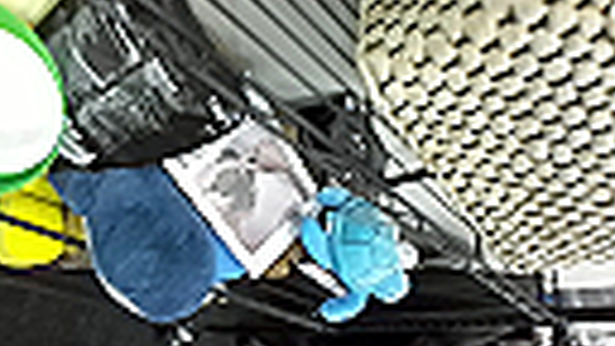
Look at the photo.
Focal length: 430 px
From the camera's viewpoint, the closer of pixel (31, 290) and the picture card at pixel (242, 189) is the picture card at pixel (242, 189).
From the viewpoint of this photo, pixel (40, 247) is 725 millimeters away.
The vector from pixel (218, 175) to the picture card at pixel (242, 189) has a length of 45 millimeters.
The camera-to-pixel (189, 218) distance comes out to 566 millimeters.
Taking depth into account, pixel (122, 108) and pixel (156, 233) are 159 millimeters apart.
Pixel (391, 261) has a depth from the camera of 676 millimeters.
